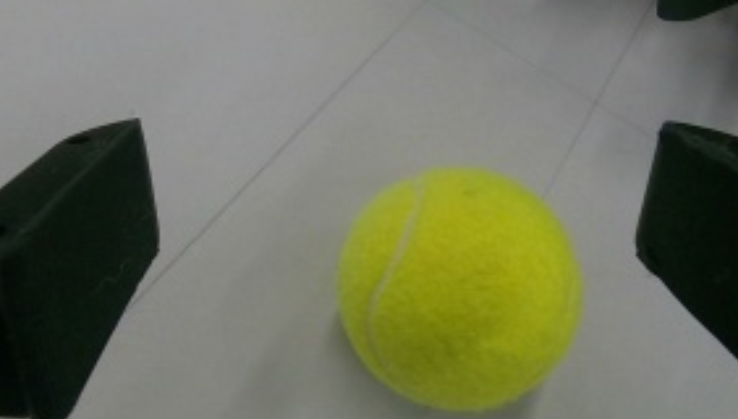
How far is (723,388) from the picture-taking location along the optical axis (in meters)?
0.20

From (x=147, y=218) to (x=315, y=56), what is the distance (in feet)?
0.53

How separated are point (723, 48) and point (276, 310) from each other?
0.908 feet

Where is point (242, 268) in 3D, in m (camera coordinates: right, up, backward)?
(-0.042, -0.019, -0.187)

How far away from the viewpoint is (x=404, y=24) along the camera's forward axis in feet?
0.85

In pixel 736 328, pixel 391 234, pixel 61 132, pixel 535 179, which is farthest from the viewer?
pixel 535 179

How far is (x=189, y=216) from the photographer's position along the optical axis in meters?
0.19

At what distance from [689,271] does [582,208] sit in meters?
0.15

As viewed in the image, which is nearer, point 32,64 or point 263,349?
point 263,349

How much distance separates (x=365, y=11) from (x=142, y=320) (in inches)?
6.52

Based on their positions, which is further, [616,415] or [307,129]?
[307,129]

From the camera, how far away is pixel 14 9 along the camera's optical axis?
0.22m

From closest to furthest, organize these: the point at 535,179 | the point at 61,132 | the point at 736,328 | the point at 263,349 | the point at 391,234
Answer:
the point at 736,328, the point at 391,234, the point at 263,349, the point at 61,132, the point at 535,179

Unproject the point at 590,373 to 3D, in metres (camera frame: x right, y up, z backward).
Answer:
(0.076, -0.056, -0.196)

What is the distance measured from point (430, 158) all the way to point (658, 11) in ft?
0.35

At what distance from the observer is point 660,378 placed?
7.92 inches

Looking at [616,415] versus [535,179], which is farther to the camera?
[535,179]

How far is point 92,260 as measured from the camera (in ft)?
0.25

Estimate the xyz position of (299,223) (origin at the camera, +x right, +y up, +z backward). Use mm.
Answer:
(-24, -5, -200)

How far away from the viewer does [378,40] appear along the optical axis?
251 mm

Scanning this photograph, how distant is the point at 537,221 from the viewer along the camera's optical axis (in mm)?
145

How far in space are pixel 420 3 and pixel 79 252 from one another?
0.23m

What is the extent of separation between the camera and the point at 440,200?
143 millimetres
